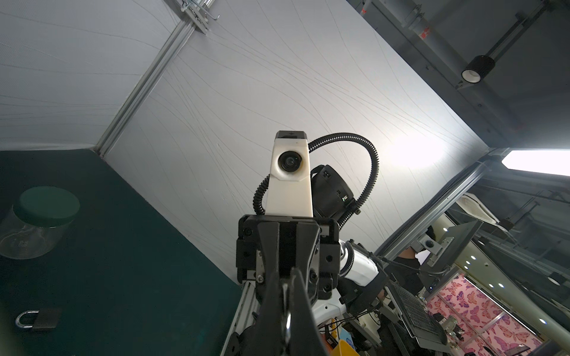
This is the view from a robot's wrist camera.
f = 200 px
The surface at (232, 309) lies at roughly 63.8 cm from the camera.
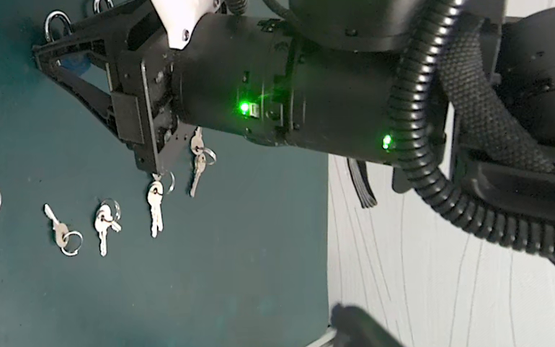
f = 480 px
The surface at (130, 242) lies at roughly 37.6 cm from the camera.
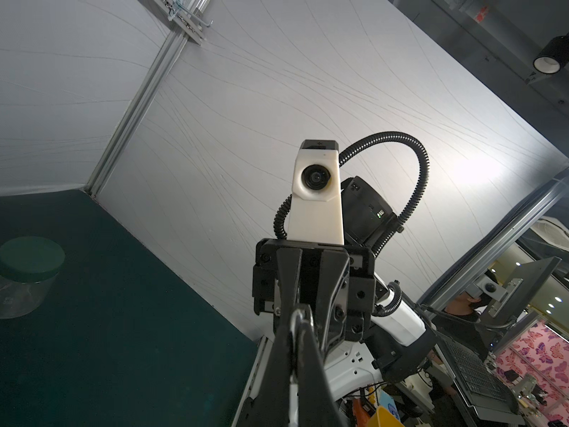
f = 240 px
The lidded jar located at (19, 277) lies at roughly 38.9 cm from the camera.
